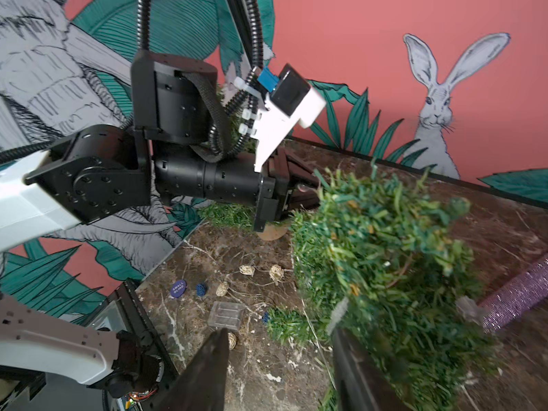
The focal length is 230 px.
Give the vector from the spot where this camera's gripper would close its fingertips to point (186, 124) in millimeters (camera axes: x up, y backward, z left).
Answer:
(119, -111, 79)

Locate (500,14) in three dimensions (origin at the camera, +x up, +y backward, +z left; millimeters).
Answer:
(283, -366, -359)

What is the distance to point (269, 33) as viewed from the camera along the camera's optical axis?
2.235 feet

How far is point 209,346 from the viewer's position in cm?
8.0

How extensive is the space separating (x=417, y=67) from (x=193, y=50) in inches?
21.94

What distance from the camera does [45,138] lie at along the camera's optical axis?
0.491 meters

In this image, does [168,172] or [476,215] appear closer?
[168,172]

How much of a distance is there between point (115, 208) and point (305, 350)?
40.2 centimetres

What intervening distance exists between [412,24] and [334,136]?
35.1 cm

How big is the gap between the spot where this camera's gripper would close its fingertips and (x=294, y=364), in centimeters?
41.3

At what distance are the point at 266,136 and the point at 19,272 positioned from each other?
691 millimetres

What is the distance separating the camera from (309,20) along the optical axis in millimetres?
578

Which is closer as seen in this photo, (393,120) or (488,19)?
(488,19)

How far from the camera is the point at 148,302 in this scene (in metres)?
0.637

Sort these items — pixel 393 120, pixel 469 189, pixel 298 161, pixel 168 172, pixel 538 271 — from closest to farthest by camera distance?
pixel 168 172, pixel 298 161, pixel 538 271, pixel 469 189, pixel 393 120

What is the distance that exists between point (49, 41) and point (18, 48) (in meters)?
0.050

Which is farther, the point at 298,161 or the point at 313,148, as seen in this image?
the point at 313,148

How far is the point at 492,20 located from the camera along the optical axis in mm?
375

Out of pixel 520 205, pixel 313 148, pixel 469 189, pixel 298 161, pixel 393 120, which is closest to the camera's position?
pixel 298 161

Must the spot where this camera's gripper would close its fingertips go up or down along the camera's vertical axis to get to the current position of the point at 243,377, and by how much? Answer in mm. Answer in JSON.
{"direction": "down", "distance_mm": 266}

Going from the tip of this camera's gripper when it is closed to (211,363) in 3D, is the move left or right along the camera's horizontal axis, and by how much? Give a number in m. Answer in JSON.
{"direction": "left", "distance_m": 0.022}

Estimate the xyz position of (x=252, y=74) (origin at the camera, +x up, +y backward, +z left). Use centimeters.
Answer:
(10.5, -20.1, 1.8)

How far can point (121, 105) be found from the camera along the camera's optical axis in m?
0.562

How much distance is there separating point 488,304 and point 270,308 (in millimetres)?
394

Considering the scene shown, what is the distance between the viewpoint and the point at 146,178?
0.696 feet

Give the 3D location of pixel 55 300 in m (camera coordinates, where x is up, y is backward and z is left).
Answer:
(-0.232, -0.604, 0.571)

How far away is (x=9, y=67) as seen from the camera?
43.0 centimetres
